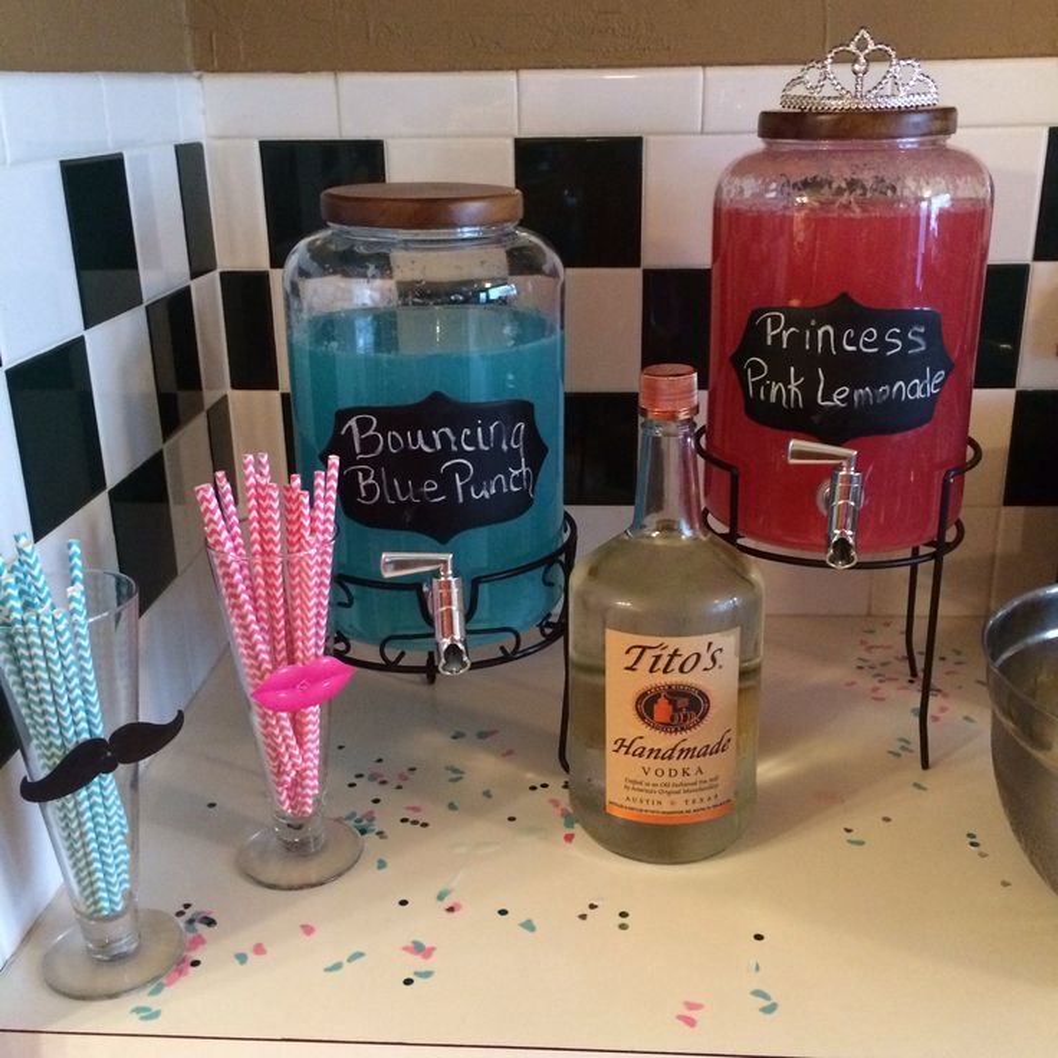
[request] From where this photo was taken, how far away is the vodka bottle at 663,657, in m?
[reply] 1.10 meters
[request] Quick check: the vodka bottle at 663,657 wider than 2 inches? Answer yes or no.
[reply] Yes
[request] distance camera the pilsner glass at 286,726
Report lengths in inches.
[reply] 43 inches
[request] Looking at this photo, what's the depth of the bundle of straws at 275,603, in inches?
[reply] 42 inches
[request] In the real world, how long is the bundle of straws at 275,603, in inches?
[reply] 9 inches
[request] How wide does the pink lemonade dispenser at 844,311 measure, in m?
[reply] 0.17 meters
